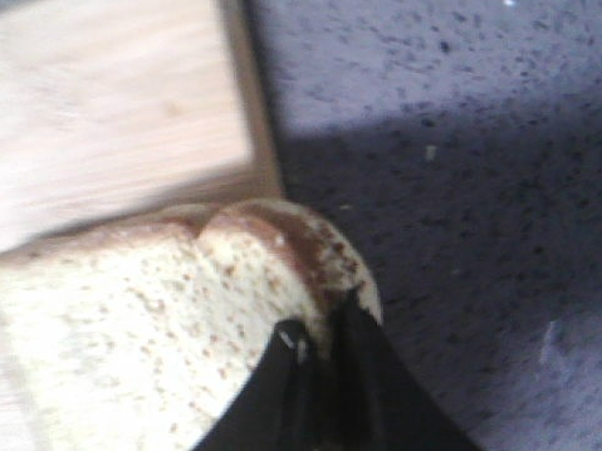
Input: Between the point at column 435, row 234 and the plain bread at column 132, row 337, what's the distance?
Output: around 8.9 cm
Input: Between the point at column 192, row 189 and the point at column 350, row 72, what's the distance?
Output: around 5.9 cm
Input: Between the point at column 430, row 256 and the point at column 190, row 19, what's the distance?
Output: around 9.9 cm
Input: Between the point at column 202, row 334 and the point at column 558, row 233, what's the distance?
Output: around 10.0 cm
Input: Find the distance between the plain bread at column 132, row 337 and the camera.
Output: around 15.7 cm
Input: From where this photo was taken, how far away is the point at column 435, row 234?
Output: around 18.2 cm
Input: Estimate depth: the point at column 430, row 256.
Output: around 18.3 cm
